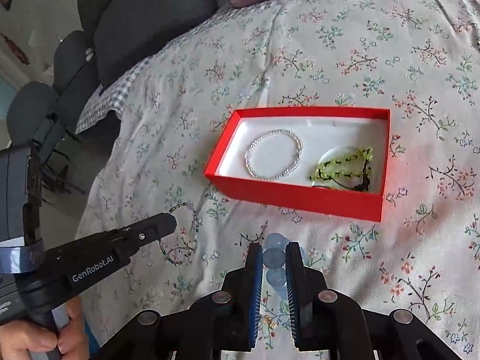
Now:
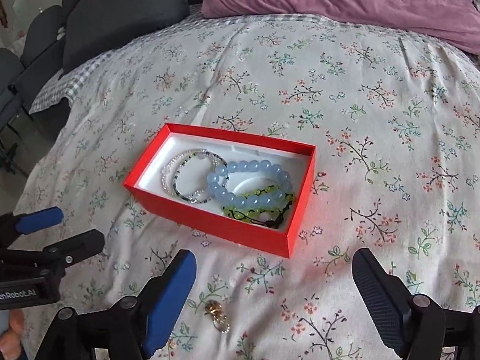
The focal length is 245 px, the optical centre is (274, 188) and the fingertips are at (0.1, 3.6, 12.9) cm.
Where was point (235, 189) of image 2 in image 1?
[319, 161]
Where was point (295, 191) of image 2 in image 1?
[378, 154]
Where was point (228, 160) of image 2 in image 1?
[306, 135]
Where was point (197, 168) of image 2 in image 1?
[276, 147]
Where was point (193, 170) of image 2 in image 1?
[272, 150]
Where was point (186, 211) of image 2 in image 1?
[273, 189]
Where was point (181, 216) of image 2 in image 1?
[267, 196]
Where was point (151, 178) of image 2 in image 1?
[230, 164]
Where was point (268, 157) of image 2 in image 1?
[345, 126]
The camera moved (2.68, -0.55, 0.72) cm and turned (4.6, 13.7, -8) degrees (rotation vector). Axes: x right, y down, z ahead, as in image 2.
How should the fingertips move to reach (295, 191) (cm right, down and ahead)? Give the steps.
In image 1: (378, 154)
Lens distortion: too large to triangulate
Depth ≈ 21.2 cm
Right of the camera = (x − centre x) × depth ÷ focal length = (295 − 274) × 21.2 ÷ 245 = 1.8 cm
Down from the camera = (y − centre y) × depth ÷ focal length = (191 − 188) × 21.2 ÷ 245 = 0.3 cm
From the fingertips = (right, down, depth) − fingertips = (1.8, 0.3, 21.2) − (0.1, 3.6, 12.9) = (1.7, -3.3, 8.3) cm
Is that point where the fingertips would close? no
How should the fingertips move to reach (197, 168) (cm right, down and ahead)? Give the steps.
In image 1: (276, 147)
Lens distortion: too large to triangulate
Depth ≈ 24.7 cm
Right of the camera ≈ -8.0 cm
Down from the camera ≈ -2.1 cm
From the fingertips = (right, down, depth) − fingertips = (-8.0, -2.1, 24.7) − (0.1, 3.6, 12.9) = (-8.1, -5.7, 11.8) cm
Is that point where the fingertips would close? no
